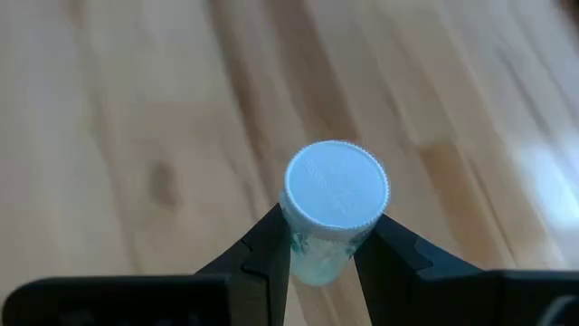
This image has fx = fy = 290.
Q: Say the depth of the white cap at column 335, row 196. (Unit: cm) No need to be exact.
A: 7 cm
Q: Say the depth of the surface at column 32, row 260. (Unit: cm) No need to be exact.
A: 17 cm
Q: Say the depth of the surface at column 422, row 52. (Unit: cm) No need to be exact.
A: 27 cm
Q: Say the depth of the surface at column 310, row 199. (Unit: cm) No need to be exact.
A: 7 cm
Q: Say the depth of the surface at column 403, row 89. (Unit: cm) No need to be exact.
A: 26 cm
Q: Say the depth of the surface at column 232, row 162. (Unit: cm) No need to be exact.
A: 21 cm
